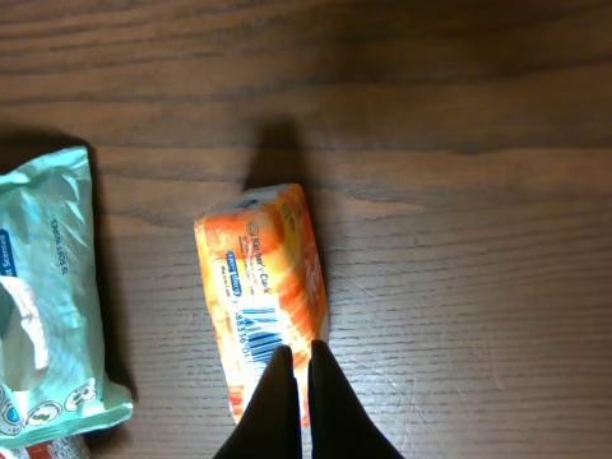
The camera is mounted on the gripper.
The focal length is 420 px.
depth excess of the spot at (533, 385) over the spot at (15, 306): 28 millimeters.
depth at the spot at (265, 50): 156 millimeters.
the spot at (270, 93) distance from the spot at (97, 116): 74 millimeters.
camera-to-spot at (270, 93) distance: 160 millimeters.
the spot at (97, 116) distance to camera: 168 millimeters.
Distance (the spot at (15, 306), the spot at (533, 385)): 211 millimeters.
